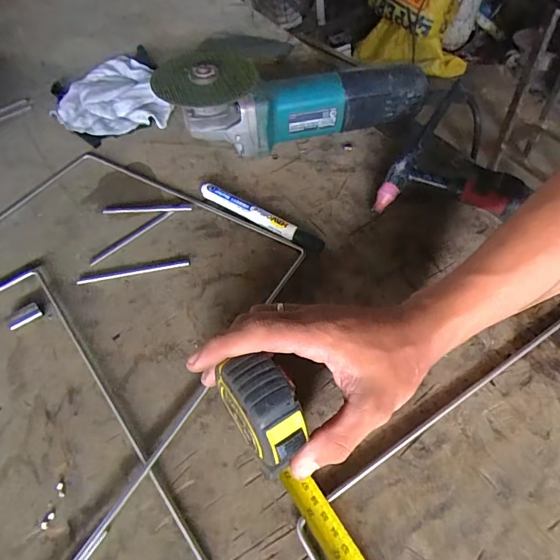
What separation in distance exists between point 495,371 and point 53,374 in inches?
13.19

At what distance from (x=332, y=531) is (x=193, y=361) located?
0.131 metres

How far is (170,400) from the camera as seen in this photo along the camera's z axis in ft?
1.016

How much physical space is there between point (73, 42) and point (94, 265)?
0.523 m

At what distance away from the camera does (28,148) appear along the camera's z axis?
497mm

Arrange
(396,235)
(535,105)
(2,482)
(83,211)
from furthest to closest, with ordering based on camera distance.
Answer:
1. (535,105)
2. (83,211)
3. (396,235)
4. (2,482)

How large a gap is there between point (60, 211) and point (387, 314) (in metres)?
0.346

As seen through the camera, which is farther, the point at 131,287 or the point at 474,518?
the point at 131,287

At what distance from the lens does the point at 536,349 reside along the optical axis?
12.55 inches

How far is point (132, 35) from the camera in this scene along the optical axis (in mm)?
674

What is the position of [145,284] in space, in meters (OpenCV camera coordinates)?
(-0.119, 0.004, 0.373)

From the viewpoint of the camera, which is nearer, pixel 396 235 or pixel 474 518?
pixel 474 518

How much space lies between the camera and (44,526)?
0.263 metres

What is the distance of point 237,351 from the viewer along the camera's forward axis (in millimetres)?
249

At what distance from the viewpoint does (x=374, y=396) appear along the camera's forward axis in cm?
25.6

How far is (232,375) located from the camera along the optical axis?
244 mm

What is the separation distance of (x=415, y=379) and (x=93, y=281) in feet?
0.927

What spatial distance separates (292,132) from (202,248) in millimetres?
169

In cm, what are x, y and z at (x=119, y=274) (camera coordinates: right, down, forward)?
(-14.4, -0.5, 37.5)

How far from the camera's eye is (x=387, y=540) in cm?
25.0

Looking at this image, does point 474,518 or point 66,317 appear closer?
point 474,518

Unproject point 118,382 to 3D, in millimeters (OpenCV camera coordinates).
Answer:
(-124, 78, 319)

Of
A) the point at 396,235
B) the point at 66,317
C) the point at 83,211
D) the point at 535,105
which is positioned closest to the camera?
the point at 66,317
